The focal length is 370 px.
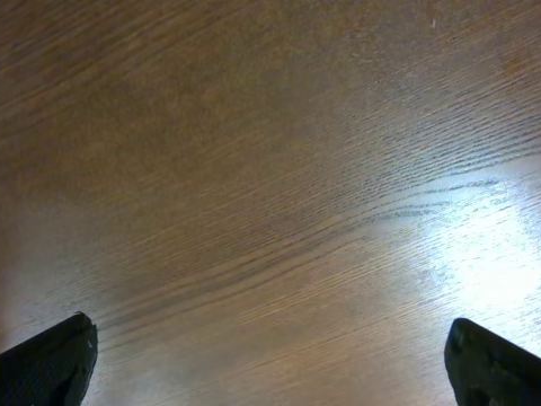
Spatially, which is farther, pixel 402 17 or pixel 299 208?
pixel 299 208

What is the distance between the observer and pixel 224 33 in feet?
0.70

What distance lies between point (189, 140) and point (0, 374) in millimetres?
185

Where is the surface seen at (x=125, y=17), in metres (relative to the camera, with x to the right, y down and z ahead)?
(-0.083, -0.107, 0.208)

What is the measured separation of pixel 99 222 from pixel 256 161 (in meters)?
0.12

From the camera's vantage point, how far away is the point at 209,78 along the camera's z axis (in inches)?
8.70

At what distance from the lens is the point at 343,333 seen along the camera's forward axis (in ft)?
0.96

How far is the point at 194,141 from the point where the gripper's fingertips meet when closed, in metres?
0.17

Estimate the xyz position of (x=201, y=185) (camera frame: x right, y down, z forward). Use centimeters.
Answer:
(-4.6, -1.2, 24.5)

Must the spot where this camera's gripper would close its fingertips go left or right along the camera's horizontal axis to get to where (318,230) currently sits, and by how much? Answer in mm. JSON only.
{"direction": "right", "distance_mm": 34}

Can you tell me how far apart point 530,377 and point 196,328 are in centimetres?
25.5

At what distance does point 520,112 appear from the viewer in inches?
9.21

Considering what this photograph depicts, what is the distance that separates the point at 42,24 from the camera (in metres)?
0.21

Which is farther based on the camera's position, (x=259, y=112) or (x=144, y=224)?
(x=144, y=224)

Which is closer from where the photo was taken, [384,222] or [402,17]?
[402,17]

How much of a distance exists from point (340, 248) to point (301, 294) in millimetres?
48

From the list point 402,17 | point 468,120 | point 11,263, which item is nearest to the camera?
point 402,17

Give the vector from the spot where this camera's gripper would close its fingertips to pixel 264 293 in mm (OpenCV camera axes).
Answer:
(-4, 34, 182)

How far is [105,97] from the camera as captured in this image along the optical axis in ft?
0.73

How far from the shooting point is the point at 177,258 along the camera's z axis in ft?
0.87

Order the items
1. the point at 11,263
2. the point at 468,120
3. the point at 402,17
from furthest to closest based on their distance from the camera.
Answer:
the point at 11,263, the point at 468,120, the point at 402,17

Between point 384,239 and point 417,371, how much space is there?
0.13 m

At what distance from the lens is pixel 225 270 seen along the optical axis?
26.9cm

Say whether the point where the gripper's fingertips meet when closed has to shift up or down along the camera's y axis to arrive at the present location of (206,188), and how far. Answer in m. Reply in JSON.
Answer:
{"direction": "up", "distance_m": 0.044}

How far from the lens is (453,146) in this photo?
0.789ft

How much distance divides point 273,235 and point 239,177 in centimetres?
4.8

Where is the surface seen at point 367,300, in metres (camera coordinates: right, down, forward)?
(0.075, 0.075, 0.282)
